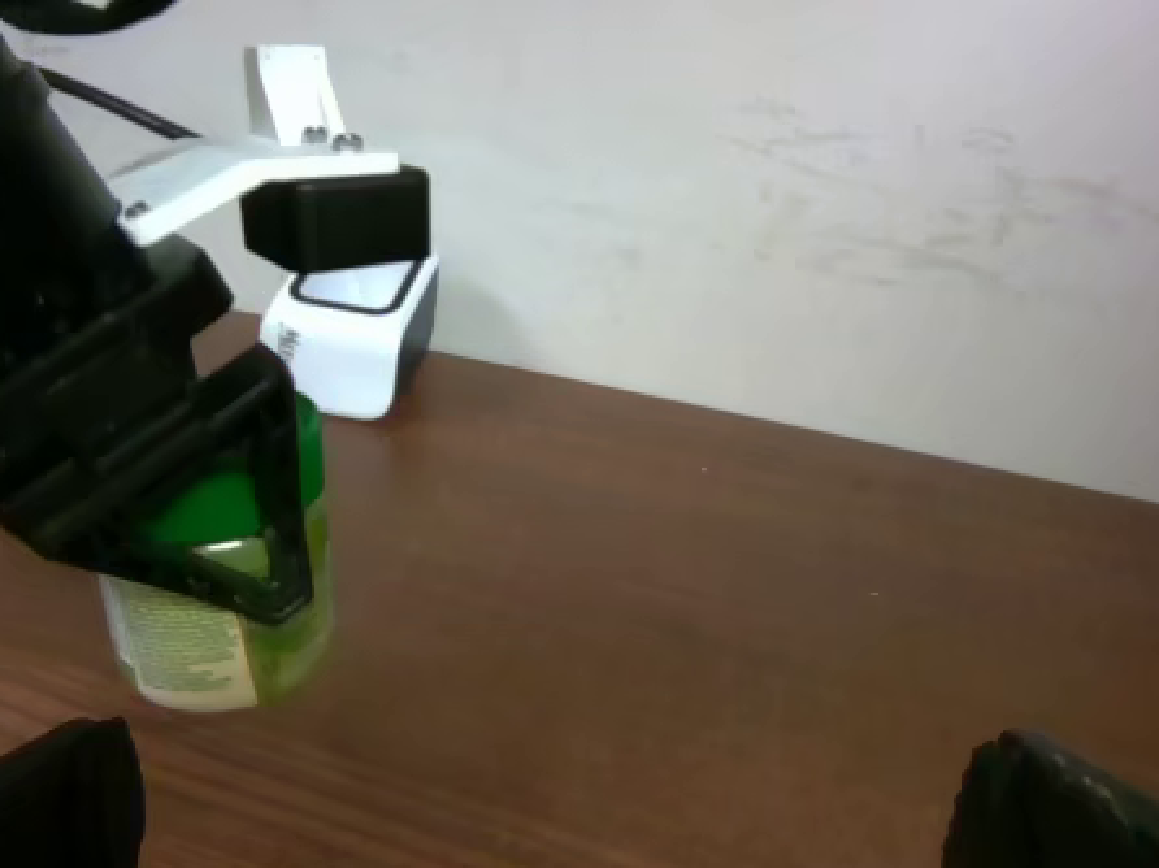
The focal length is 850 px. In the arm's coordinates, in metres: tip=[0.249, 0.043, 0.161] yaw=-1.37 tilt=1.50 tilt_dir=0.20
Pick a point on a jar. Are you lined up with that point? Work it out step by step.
Jar: pixel (198, 651)
Where the gripper would land if lowered straight down: below the image
Error right in the image ≈ -0.088 m
Error up in the image ≈ 0.119 m
Image right, in the arm's axes = (cos(yaw), sin(yaw)) = (cos(-1.37), sin(-1.37)) = (0.199, -0.980)
Image up, in the arm's axes = (-sin(yaw), cos(yaw)) = (0.980, 0.199)
Move = error right · image right + error up · image up = -0.088 · (0.199, -0.980) + 0.119 · (0.980, 0.199) = (0.099, 0.110) m
Target = tip + move = (0.249, 0.043) + (0.099, 0.110) = (0.348, 0.153) m
Length of the move = √(0.099² + 0.110²) = 0.148 m
Lined up (within 0.02 m)? 0.148 ≥ 0.02, so no
